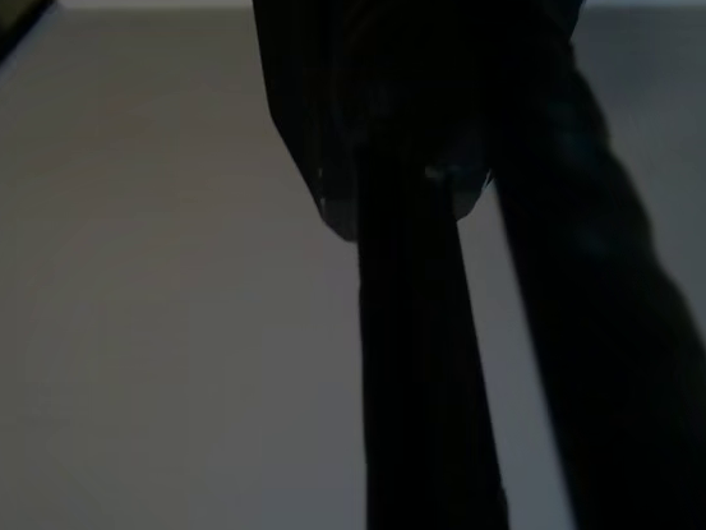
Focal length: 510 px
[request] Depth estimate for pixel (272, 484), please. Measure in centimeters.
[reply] 33.0
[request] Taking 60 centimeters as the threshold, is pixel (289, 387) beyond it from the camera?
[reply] no
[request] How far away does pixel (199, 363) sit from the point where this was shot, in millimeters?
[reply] 380
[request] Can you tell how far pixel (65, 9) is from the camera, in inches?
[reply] 26.4
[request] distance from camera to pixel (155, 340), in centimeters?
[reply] 39.2
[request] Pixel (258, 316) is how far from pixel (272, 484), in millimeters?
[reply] 127
